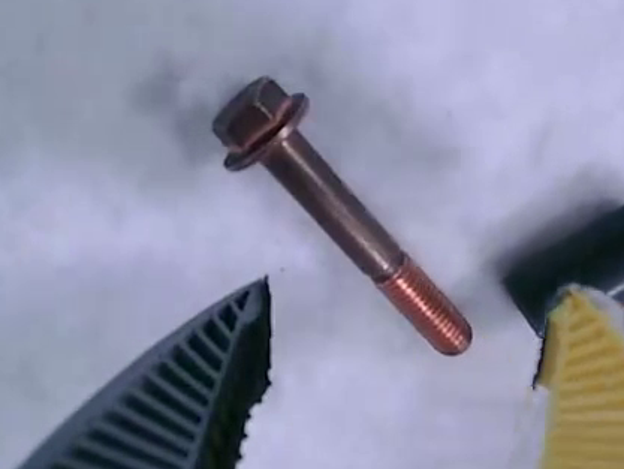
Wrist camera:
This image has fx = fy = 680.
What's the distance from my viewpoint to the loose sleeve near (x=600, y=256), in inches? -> 5.4 inches
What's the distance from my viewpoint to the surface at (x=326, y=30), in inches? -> 4.9 inches
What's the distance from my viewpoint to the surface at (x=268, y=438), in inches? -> 6.3 inches
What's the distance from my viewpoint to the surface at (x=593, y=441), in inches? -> 4.1 inches
